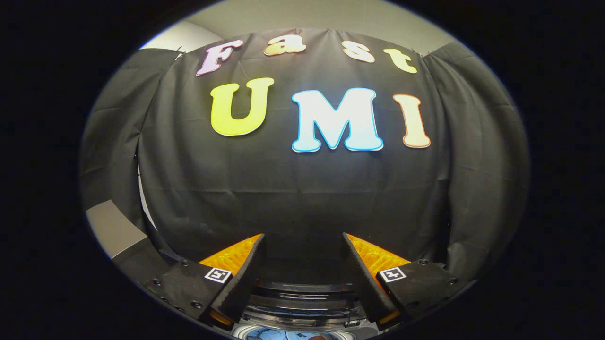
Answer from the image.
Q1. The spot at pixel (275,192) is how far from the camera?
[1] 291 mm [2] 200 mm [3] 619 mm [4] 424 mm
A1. [3] 619 mm

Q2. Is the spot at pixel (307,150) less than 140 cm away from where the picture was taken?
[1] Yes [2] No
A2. [1] Yes

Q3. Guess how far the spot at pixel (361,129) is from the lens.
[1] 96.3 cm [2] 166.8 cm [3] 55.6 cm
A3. [3] 55.6 cm

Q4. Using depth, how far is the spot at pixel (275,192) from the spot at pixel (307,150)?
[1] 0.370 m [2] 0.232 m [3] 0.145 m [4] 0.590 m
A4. [2] 0.232 m

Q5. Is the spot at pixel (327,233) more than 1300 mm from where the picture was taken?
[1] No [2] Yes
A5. [1] No

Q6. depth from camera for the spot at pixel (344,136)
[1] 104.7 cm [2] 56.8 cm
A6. [2] 56.8 cm

